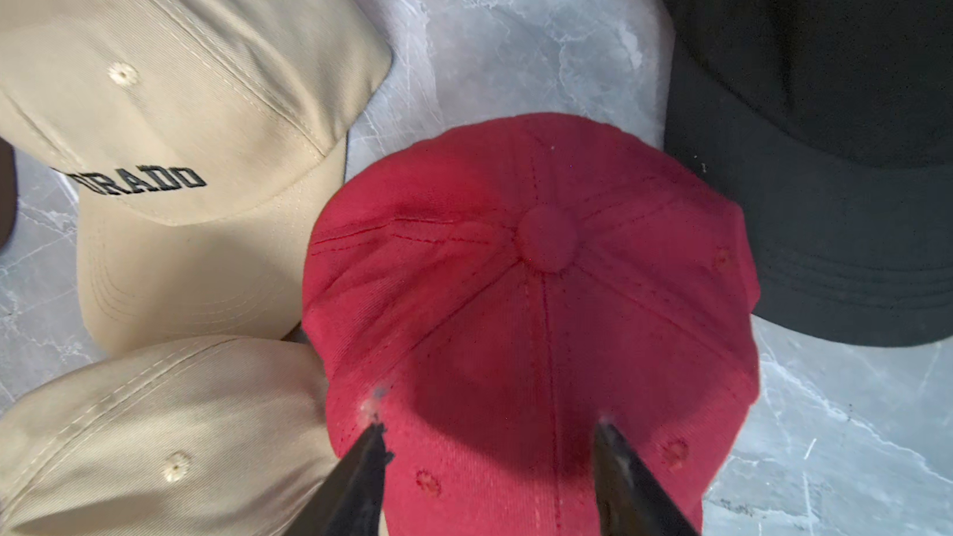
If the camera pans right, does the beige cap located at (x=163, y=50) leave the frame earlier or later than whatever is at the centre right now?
Earlier
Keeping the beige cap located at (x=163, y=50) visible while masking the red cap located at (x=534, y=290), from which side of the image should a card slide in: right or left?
Right
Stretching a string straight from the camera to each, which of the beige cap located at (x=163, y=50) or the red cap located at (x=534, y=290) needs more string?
The beige cap
